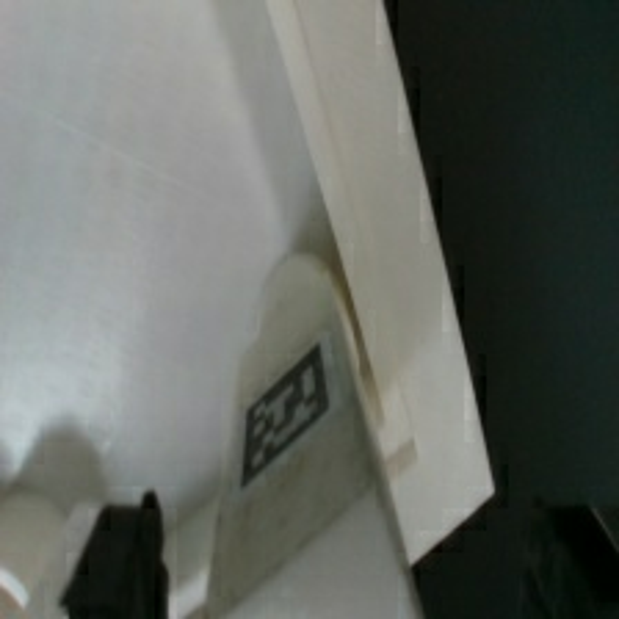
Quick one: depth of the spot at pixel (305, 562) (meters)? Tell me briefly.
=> From the lens, the spot at pixel (305, 562) is about 0.068 m away.
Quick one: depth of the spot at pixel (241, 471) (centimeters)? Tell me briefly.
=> In this image, the depth of the spot at pixel (241, 471) is roughly 9.0 cm.
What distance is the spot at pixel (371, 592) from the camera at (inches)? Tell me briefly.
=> The depth of the spot at pixel (371, 592) is 2.8 in.
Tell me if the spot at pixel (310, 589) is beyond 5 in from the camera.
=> no
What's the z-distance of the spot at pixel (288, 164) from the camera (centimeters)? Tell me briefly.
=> From the viewpoint of this photo, the spot at pixel (288, 164) is 14.2 cm away.
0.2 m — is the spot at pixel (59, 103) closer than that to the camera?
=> yes
